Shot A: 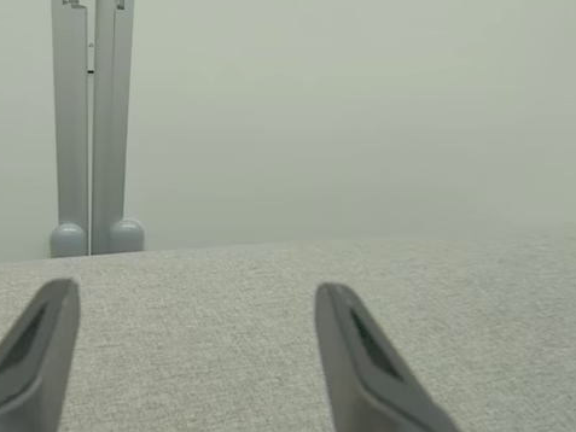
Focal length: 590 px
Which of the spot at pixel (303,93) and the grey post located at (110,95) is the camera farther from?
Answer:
spot at pixel (303,93)
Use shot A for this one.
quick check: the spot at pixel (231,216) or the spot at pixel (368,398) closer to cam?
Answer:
spot at pixel (368,398)
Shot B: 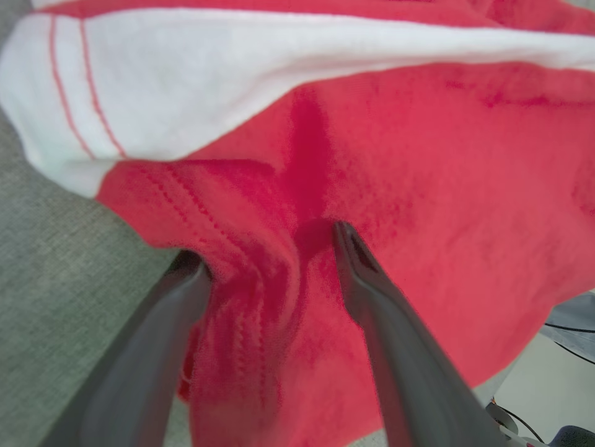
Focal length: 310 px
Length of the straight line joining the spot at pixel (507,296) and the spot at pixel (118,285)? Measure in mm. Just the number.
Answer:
179
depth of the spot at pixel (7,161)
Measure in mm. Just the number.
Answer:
69
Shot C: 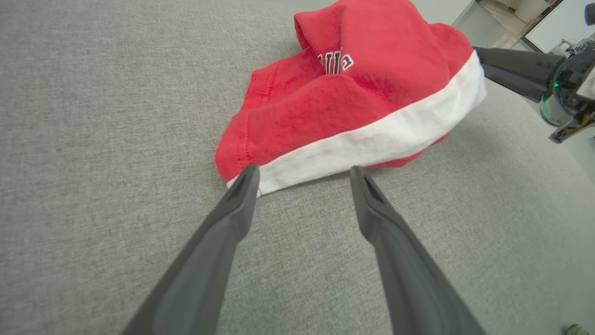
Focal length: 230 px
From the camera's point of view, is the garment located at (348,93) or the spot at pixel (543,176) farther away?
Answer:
spot at pixel (543,176)
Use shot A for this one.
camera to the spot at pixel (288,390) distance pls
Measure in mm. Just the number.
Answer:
258
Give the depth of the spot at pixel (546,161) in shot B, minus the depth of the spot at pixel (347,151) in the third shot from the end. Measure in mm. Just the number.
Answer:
-589
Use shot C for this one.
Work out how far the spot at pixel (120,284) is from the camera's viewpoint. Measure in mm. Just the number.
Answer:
98
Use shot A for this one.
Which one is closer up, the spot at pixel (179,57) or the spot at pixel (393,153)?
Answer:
spot at pixel (179,57)
